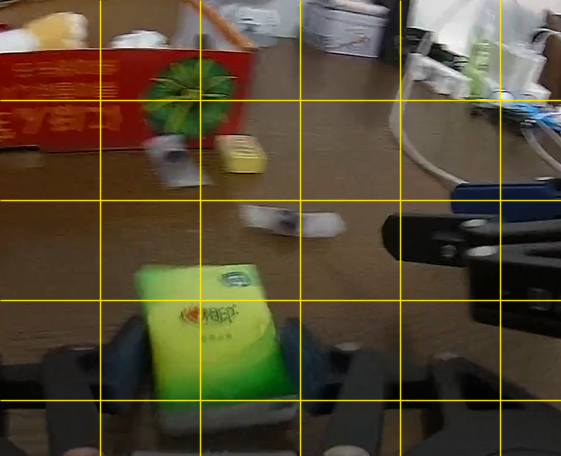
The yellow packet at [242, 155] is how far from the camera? 10.8 inches
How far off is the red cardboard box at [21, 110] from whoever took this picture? 9.0 inches
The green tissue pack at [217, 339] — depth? 5.5 inches
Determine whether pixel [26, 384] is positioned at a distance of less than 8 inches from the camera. yes
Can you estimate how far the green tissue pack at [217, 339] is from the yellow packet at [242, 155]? 6.2 inches
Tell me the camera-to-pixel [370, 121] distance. 15.8 inches
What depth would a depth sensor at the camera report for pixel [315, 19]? 23.7 inches
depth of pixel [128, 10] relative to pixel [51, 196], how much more 7.2 inches
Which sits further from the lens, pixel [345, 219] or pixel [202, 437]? pixel [345, 219]
